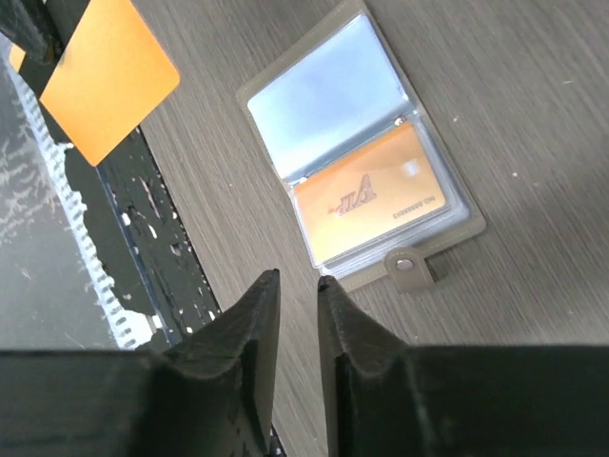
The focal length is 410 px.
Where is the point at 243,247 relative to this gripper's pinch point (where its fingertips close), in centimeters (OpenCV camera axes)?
(-4.3, -0.6, 15.9)

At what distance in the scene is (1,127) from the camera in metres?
0.438

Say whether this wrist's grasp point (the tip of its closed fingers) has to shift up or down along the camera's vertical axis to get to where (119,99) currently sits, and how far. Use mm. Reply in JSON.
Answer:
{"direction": "up", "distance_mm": 65}

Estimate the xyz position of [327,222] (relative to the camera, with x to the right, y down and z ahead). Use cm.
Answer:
(1.4, -0.4, 25.5)

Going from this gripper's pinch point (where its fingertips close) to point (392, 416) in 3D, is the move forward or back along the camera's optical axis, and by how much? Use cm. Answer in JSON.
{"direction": "back", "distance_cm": 11.1}

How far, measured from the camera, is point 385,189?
237 millimetres

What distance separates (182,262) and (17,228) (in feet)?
0.764

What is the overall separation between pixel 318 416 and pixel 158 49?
25.6 cm

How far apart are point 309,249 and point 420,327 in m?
0.083

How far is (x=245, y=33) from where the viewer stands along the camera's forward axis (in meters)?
0.293

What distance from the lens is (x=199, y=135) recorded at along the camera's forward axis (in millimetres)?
319

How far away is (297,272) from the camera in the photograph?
0.946 ft

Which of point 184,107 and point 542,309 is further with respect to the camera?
point 184,107

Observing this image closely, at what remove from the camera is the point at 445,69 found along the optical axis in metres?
0.234

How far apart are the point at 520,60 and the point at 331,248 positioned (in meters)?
0.145

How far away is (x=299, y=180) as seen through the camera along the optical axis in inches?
10.89

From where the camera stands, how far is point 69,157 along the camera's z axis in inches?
15.28

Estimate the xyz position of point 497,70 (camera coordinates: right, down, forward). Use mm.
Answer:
(104, -85, 221)

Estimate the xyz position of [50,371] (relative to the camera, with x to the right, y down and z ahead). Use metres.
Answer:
(-0.021, 0.012, 0.034)

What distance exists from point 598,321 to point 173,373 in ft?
0.781

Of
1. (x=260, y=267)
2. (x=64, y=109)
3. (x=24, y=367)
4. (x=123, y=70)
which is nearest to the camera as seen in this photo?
(x=24, y=367)

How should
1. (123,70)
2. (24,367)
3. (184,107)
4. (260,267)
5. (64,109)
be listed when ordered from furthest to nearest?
1. (184,107)
2. (260,267)
3. (64,109)
4. (123,70)
5. (24,367)

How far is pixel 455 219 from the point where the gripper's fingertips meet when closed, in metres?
0.117

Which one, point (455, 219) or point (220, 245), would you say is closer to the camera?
point (455, 219)

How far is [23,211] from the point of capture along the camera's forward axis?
43.1cm

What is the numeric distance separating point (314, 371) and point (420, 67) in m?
0.209

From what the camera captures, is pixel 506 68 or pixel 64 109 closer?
pixel 64 109
